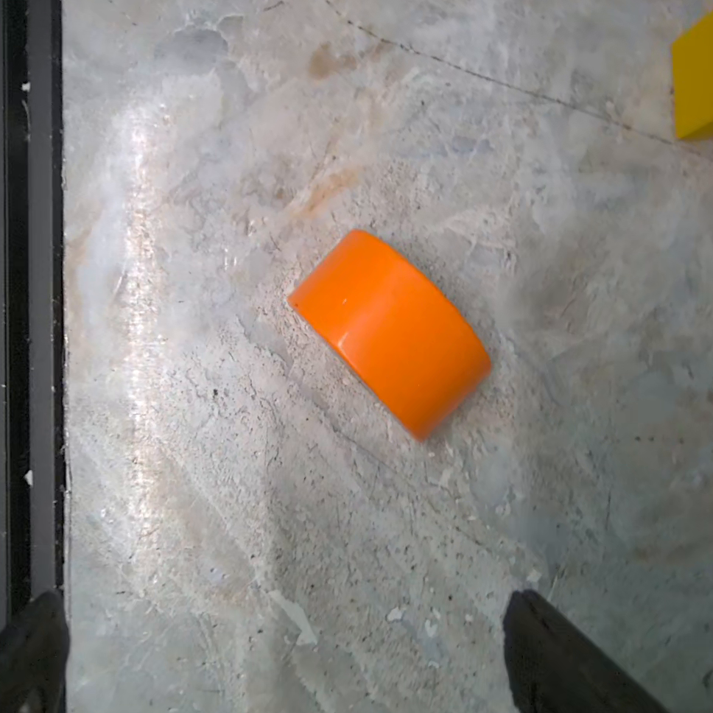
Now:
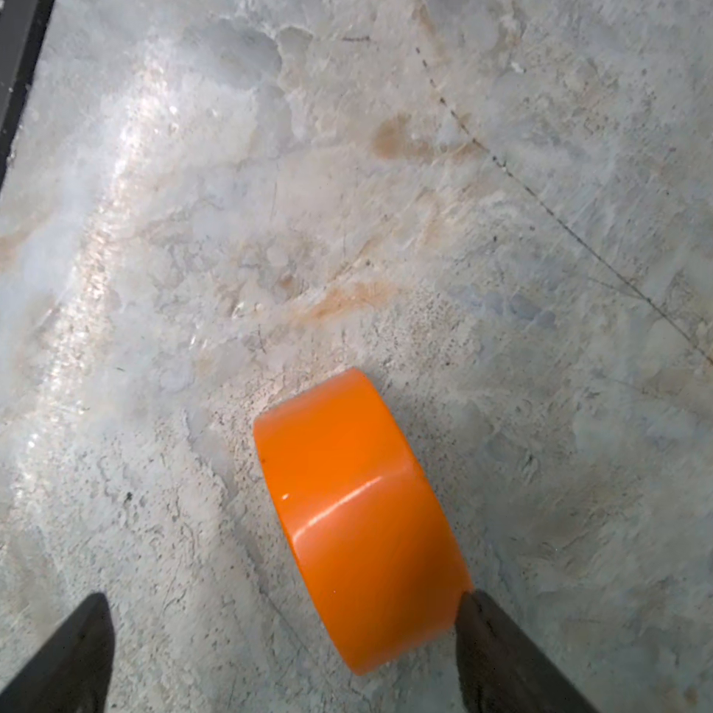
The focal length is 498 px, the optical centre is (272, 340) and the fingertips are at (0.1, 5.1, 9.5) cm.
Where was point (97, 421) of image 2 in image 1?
[176, 345]
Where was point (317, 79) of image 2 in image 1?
[255, 45]
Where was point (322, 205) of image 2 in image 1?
[287, 130]
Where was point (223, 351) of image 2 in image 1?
[250, 261]
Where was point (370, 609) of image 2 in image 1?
[420, 388]
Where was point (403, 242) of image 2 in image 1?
[355, 132]
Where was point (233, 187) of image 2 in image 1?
[220, 142]
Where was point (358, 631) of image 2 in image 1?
[415, 404]
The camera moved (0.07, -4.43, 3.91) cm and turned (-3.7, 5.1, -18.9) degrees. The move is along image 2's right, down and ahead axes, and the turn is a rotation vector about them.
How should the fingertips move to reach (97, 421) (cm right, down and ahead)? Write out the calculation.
Match in image 1: (176, 345)
Lens distortion: small
Corrected for the turn = (176, 345) rotated by (3.7, -5.1, 18.9) degrees = (138, 274)
Parallax in y = 274 - 421 = -147 px
Pixels from centre = 274 - 340 = -66 px
Depth = (focal length * move down - pixels from centre * move ahead) / parallax = (498 * (-4.43) - (-66) * 3.91) / (-147) = (-2206.14 - (-258.06)) / (-147) = -1948.08 / (-147) = 13.3 cm
Right of the camera ~ -4.7 cm
Down from the camera ~ 2.0 cm
Offset = (right, down, depth) - fingertips = (-4.7, 2.0, 13.3) - (0.1, 5.1, 9.5) = (-4.8, -3.1, 3.8) cm
Between the fingers? no
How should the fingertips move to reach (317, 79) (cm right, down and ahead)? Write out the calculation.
Match in image 1: (255, 45)
Lens distortion: small, but non-square pixels can throw off triangulation
Estimated depth ~ 13.4 cm
Right of the camera ~ 1.2 cm
Down from the camera ~ -6.5 cm
Offset = (right, down, depth) - fingertips = (1.2, -6.5, 13.4) - (0.1, 5.1, 9.5) = (1.1, -11.6, 3.9) cm
Between the fingers? no
